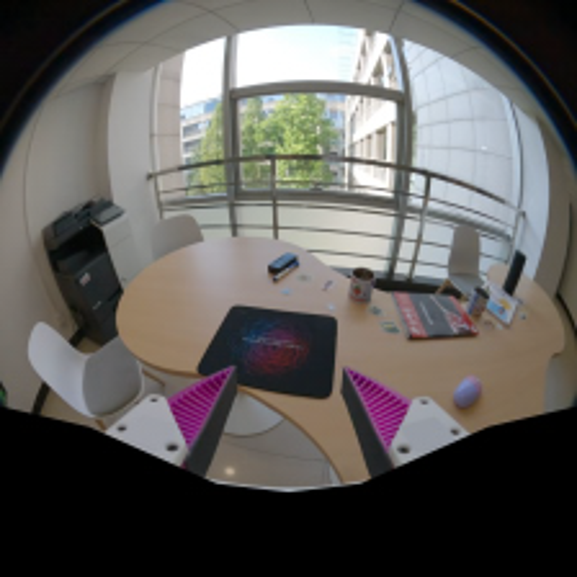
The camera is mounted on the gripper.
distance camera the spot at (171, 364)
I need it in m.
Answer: Approx. 0.46 m
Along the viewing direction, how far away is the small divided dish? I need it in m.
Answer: I don't see any small divided dish in this image.
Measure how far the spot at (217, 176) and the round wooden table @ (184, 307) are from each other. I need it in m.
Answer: Approx. 1.69 m
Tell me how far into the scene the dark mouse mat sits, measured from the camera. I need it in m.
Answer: Approx. 0.51 m
